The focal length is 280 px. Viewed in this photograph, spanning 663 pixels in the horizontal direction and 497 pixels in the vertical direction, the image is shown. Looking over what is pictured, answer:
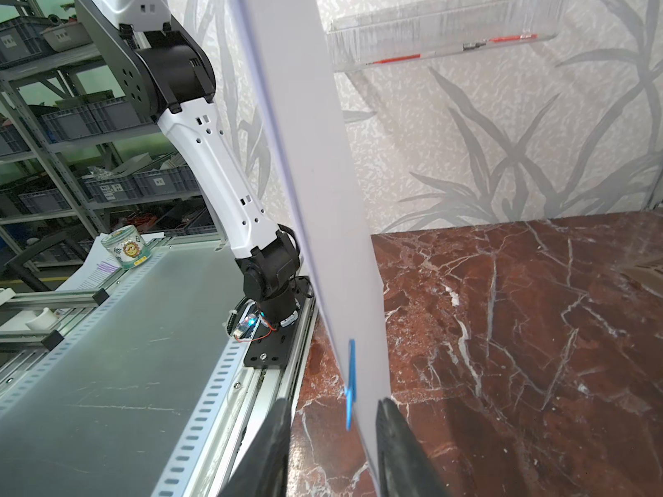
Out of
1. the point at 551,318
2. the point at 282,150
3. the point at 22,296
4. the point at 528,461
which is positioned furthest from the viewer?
the point at 22,296

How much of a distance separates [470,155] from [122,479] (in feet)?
2.569

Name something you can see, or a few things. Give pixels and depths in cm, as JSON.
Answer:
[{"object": "blue paperclip", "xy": [352, 384], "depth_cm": 9.4}]

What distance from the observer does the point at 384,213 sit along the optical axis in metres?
0.734

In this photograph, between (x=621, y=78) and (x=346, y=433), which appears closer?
(x=346, y=433)

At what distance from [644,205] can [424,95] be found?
54.3cm

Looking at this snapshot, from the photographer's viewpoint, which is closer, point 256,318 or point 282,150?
point 282,150

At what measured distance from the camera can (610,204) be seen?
0.634 metres

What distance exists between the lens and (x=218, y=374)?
0.431 meters

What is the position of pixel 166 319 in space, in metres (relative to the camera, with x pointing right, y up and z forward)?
(-0.330, -0.134, 0.560)

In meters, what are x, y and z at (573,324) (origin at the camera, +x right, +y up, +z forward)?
(0.339, -0.100, 0.391)

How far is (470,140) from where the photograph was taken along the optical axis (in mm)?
617

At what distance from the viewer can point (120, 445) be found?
1.203 ft

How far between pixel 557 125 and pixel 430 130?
25.1 centimetres

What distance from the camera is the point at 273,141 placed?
0.070 meters

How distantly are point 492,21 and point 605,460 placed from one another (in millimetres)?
622

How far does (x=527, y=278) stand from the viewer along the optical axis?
477 mm

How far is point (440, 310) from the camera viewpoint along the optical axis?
1.498 ft
